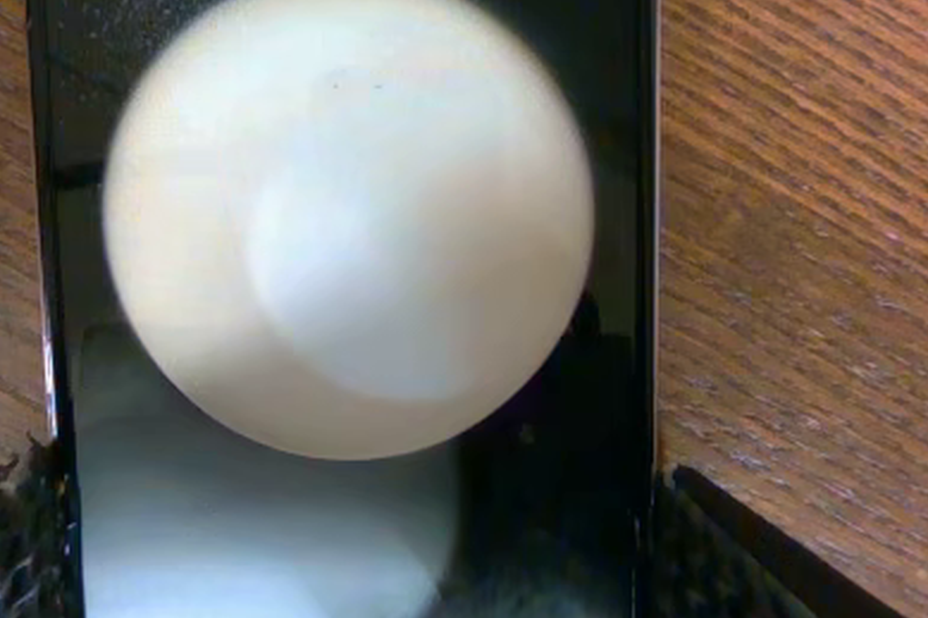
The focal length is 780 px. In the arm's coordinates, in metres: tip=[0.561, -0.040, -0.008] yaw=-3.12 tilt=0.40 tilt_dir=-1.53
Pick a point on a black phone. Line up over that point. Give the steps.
Black phone: at (456, 549)
Going straight down, the gripper lands at: (363, 507)
Error right in the picture ≈ 0.011 m
Error up in the picture ≈ -0.004 m
Picture right, in the arm's axes = (cos(yaw), sin(yaw)) = (cos(-3.12), sin(-3.12)) = (-1.000, -0.022)
Picture up, in the arm's axes = (-sin(yaw), cos(yaw)) = (0.022, -1.000)
Move = error right * picture right + error up * picture up = 0.011 * (-1.000, -0.022) + (-0.004) * (0.022, -1.000) = (-0.011, 0.004) m
Target = tip + move = (0.561, -0.040) + (-0.011, 0.004) = (0.550, -0.036) m
Distance to move = sqrt((-0.011)^2 + 0.004^2) = 0.012 m
Lined up before the move (within 0.02 m)? 0.012 < 0.02, so yes
